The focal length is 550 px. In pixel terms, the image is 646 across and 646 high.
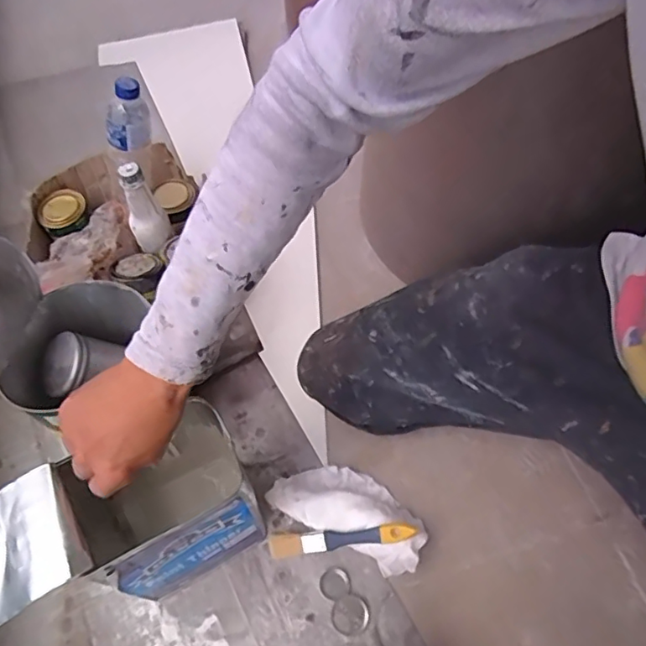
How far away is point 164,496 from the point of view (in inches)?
25.30

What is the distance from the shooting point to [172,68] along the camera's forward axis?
119.7cm

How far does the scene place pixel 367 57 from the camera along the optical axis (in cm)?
31.5

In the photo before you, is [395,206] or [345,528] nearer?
[345,528]

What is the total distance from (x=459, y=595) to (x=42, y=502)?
0.468 metres

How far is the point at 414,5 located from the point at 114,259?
591mm

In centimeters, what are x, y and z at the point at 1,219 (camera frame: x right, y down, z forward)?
(-63.9, -20.5, 108.7)

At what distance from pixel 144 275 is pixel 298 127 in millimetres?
456

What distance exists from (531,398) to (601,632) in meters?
0.341

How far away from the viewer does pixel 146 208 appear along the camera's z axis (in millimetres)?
750

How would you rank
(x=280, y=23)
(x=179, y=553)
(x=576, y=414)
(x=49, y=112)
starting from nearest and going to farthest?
(x=576, y=414) < (x=179, y=553) < (x=49, y=112) < (x=280, y=23)

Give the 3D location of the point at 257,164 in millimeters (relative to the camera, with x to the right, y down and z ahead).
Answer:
(-43, -103, 363)

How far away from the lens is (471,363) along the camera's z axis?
534mm

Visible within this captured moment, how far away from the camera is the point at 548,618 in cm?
63.9

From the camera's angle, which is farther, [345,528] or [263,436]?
[263,436]

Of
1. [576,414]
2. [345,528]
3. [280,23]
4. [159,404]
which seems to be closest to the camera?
[159,404]

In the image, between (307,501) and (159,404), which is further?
(307,501)

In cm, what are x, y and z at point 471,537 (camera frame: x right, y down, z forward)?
(18.0, 26.0, 67.2)

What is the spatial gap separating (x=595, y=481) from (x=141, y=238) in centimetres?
69.3

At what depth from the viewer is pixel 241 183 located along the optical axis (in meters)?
0.369

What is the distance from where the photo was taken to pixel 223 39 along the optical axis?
122.7 centimetres

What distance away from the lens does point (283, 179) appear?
37.0 centimetres

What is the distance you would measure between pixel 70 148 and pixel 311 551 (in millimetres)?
966
